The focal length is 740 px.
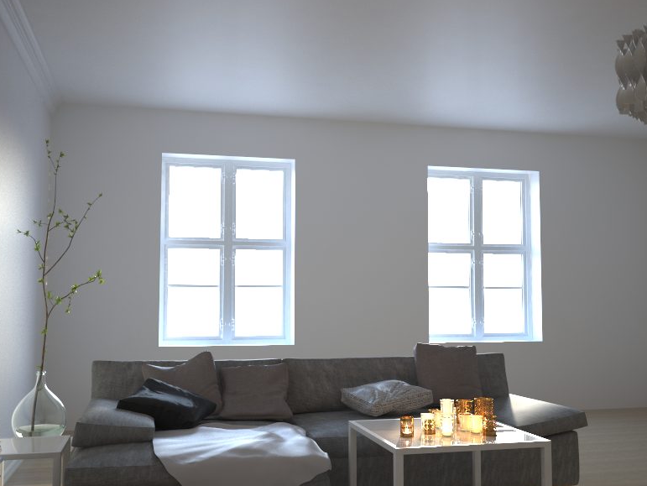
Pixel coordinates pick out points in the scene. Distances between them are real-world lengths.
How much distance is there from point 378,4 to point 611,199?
4.38 metres

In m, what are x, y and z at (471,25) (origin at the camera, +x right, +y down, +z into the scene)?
(0.92, -1.35, 4.61)

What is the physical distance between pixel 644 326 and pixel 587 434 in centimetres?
210

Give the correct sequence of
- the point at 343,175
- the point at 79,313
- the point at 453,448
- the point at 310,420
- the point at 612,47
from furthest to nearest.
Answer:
the point at 343,175 > the point at 79,313 > the point at 612,47 > the point at 310,420 > the point at 453,448

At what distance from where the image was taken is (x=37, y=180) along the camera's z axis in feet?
18.9

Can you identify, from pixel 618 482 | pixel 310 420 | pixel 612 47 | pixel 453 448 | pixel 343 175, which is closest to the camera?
pixel 453 448

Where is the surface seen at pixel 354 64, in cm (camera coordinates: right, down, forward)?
(23, -129, 537)

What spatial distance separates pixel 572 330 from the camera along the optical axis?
24.4ft

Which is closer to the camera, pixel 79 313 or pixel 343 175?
pixel 79 313

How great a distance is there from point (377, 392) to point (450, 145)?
3741mm

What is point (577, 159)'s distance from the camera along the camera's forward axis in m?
7.59

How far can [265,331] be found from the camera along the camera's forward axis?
6.99 meters

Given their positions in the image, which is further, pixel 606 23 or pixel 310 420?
pixel 606 23

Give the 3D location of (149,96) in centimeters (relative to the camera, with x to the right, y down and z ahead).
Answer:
(-144, -122, 624)

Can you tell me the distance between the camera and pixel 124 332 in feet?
21.2

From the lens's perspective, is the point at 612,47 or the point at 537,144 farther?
the point at 537,144

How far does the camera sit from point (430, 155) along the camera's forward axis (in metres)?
7.23

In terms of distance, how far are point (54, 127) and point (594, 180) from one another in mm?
5249

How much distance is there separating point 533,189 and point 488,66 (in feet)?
8.19

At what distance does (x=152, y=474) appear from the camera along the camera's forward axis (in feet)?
9.88

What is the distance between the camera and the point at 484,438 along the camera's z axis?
3096 mm

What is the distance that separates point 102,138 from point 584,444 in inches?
185

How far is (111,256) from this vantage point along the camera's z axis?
649cm
